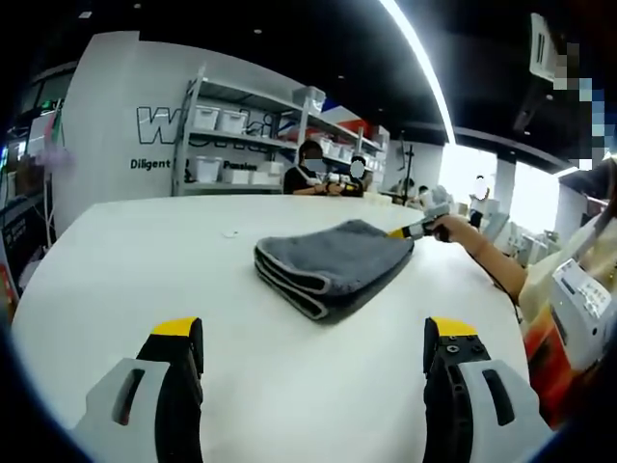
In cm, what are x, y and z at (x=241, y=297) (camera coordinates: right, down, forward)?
(-8.6, 8.1, 23.2)

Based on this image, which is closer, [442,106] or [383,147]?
[442,106]

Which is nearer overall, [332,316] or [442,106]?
[332,316]

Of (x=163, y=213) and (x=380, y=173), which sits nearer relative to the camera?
(x=163, y=213)

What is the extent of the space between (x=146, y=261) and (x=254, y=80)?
316.6cm

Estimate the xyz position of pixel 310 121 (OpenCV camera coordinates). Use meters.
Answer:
(-0.015, -1.792, 2.987)

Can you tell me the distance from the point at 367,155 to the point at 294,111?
2.073m

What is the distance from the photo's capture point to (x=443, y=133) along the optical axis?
181.96 inches

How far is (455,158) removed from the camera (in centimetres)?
479.5

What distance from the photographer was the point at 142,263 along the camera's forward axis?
0.784 feet

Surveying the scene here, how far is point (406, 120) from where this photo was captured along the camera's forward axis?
449.6cm

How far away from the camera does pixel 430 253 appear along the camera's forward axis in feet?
1.691

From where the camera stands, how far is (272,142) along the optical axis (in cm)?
223.3

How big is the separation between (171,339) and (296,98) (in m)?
3.378

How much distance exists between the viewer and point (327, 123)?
3.021m

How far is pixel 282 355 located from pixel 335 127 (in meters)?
3.590

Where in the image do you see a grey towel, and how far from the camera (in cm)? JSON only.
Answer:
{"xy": [333, 265], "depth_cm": 28.2}

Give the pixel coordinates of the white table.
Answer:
(125, 281)

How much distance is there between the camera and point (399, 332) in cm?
20.2
